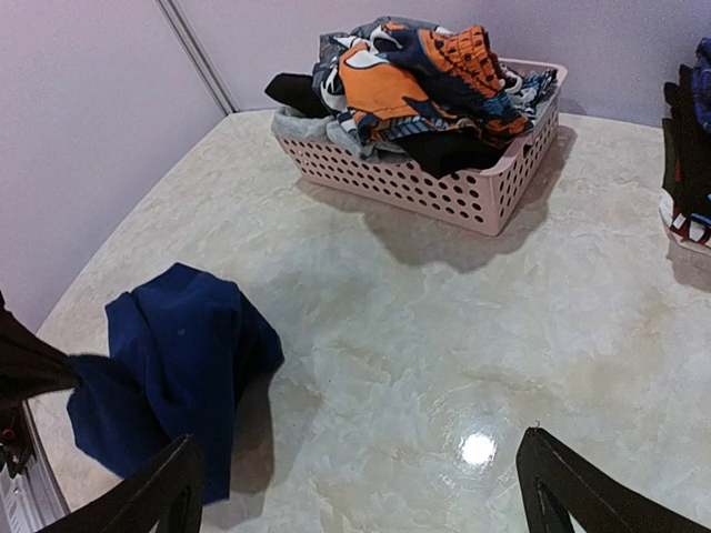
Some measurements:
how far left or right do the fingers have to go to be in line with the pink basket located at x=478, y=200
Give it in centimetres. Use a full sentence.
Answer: Taken left-right from the claw, the pink basket located at x=478, y=200 is located 9.8 cm to the right.
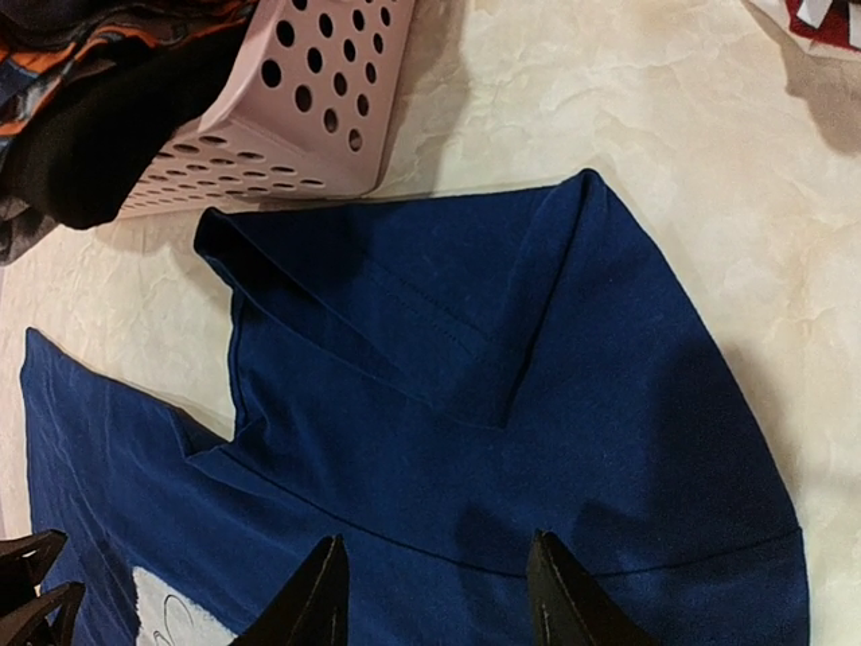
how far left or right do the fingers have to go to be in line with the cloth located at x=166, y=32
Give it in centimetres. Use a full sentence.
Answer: Taken left-right from the claw, the cloth located at x=166, y=32 is located 7.1 cm to the left.
